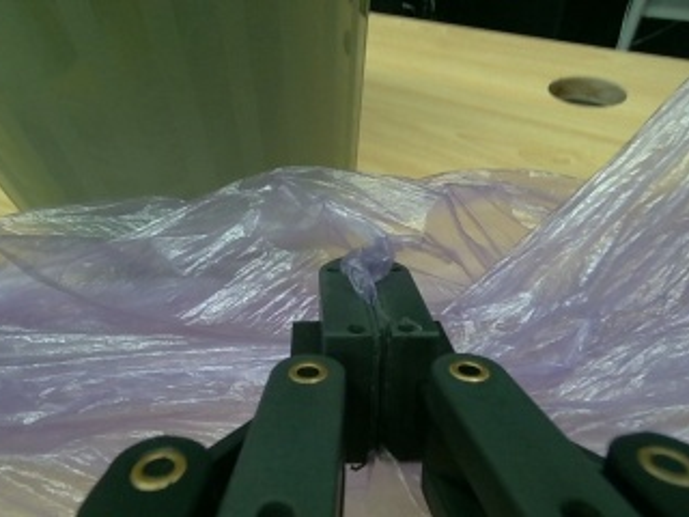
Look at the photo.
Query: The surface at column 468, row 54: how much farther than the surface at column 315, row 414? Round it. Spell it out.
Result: Thirty-three centimetres
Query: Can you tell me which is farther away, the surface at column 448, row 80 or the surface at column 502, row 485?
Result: The surface at column 448, row 80
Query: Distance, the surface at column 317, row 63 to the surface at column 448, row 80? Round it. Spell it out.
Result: Twenty-three centimetres
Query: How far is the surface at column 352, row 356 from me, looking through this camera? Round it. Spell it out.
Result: Eight centimetres
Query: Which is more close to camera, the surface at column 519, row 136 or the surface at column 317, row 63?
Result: The surface at column 317, row 63
